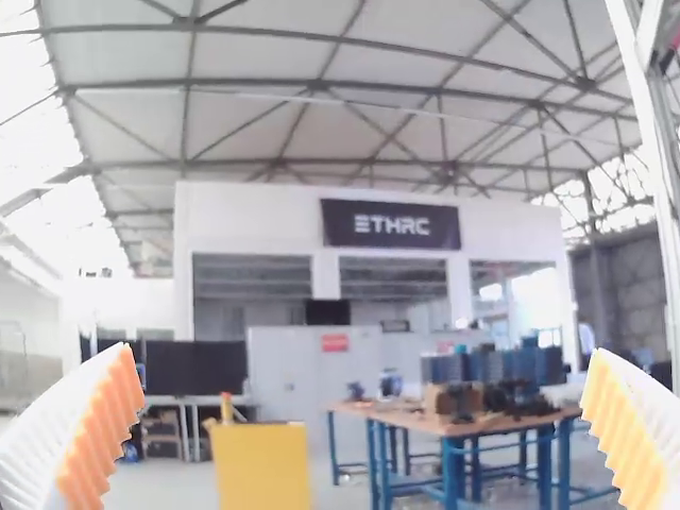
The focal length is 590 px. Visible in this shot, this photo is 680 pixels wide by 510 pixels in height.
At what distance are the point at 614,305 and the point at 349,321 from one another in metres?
3.08

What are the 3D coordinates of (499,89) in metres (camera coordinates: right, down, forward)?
(1.147, -1.512, 4.743)

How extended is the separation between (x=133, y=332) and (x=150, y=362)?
96.0 cm

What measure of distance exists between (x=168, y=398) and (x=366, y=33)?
14.070 feet

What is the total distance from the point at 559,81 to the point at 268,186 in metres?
3.30

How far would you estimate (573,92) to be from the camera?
477.6 cm

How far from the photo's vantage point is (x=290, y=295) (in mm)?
6926

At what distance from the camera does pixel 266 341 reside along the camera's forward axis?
628.7 centimetres

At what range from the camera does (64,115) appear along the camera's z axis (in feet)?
13.59

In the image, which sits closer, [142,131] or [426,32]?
[426,32]

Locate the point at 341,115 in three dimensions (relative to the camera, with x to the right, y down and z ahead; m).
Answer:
(-0.223, -1.343, 5.111)

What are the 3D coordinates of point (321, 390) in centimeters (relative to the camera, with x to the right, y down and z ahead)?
(-49.2, 136.0, 627.8)

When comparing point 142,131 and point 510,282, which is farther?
point 510,282

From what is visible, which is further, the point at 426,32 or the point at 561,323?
the point at 561,323

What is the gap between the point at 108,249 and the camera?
7.10 meters

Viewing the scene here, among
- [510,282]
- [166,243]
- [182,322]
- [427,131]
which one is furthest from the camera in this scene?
[166,243]

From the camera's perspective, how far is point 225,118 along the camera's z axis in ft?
15.94

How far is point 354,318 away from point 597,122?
3434mm

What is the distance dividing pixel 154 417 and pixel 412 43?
472.2cm

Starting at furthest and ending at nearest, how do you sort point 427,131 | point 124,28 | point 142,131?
point 427,131
point 142,131
point 124,28

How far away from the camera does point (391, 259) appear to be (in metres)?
6.41

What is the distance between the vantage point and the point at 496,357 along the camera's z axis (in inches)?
113.14

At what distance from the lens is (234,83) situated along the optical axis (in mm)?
4283
